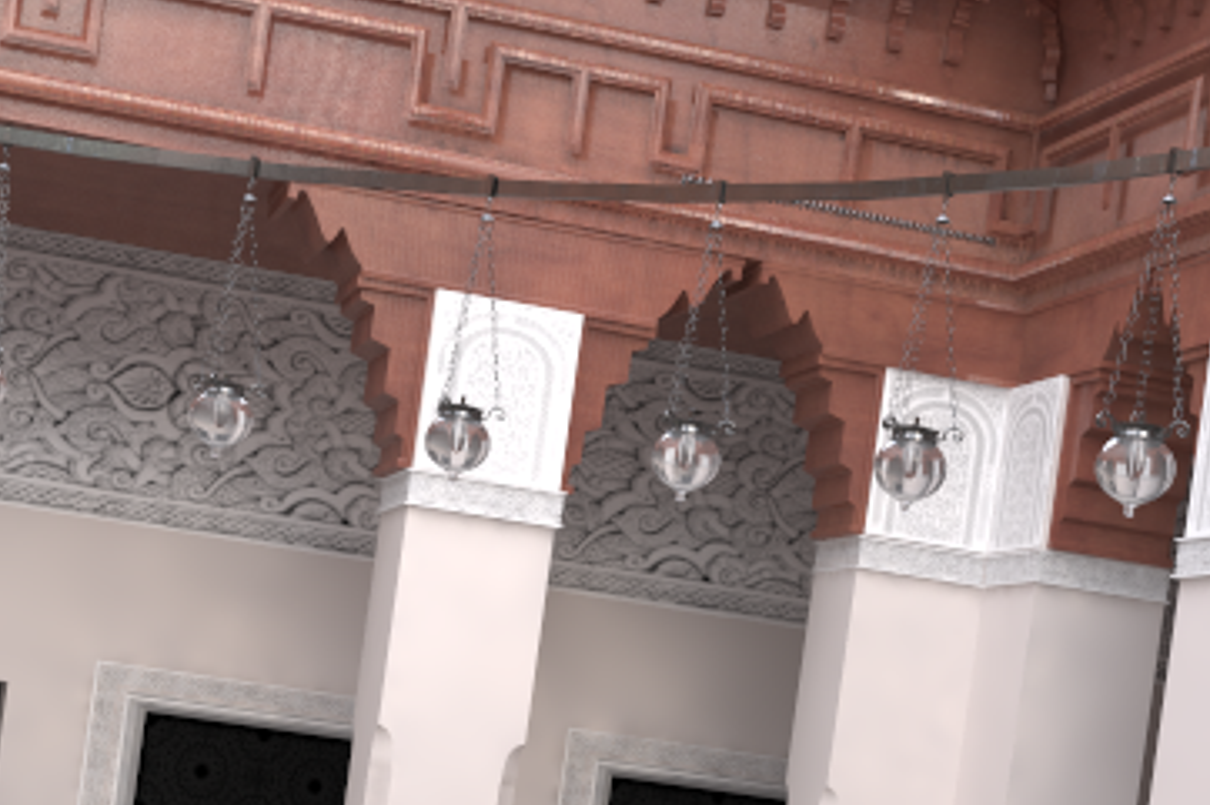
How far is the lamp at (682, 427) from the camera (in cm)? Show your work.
Edges: (726, 184), (660, 484)
Actual size ~ 35.6 cm
Size in the image = sqrt((726 - 660)**2 + (484 - 184)**2) = 307 px
Focal length ~ 2960 px
Distance = focal length * actual size / size in the image = 2960 * 35.6 / 307 = 343.2 cm
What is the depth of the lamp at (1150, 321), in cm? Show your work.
Edges: (1168, 165), (1166, 494)
Actual size ~ 33.1 cm
Size in the image = sqrt((1168 - 1166)**2 + (494 - 165)**2) = 329 px
Distance = focal length * actual size / size in the image = 2960 * 33.1 / 329 = 297.8 cm
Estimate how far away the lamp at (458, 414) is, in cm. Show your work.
Edges: (499, 181), (428, 458)
Actual size ~ 34.5 cm
Size in the image = sqrt((499 - 428)**2 + (458 - 181)**2) = 286 px
Distance = focal length * actual size / size in the image = 2960 * 34.5 / 286 = 357.1 cm
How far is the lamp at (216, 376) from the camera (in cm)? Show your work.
Edges: (254, 160), (236, 449)
Actual size ~ 35.6 cm
Size in the image = sqrt((254 - 236)**2 + (449 - 160)**2) = 290 px
Distance = focal length * actual size / size in the image = 2960 * 35.6 / 290 = 363.4 cm
